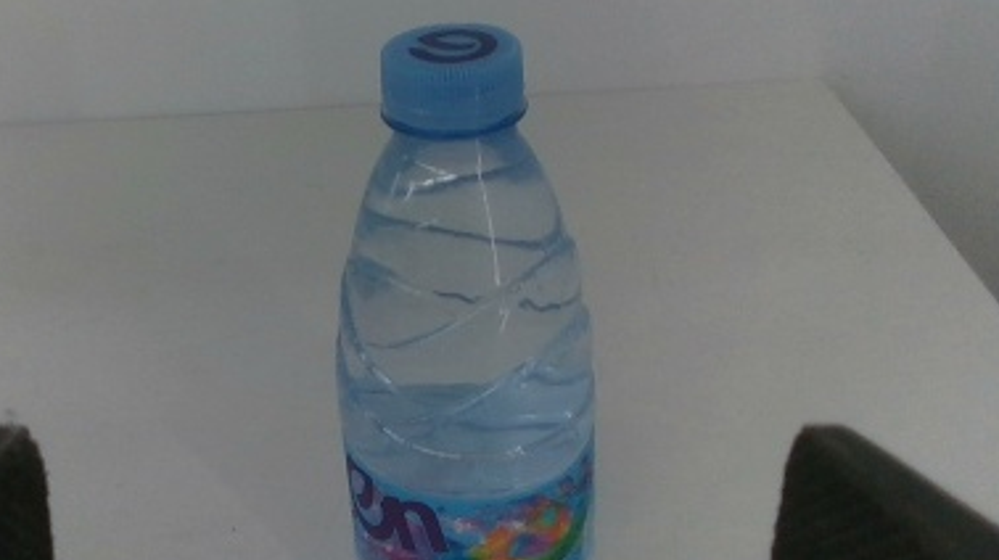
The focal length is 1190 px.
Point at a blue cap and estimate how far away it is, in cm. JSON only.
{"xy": [450, 64], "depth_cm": 24.9}
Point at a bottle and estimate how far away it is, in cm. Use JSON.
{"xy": [463, 328], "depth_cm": 26.7}
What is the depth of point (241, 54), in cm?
64.3
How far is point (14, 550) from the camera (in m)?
0.107
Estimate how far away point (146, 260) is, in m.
0.514
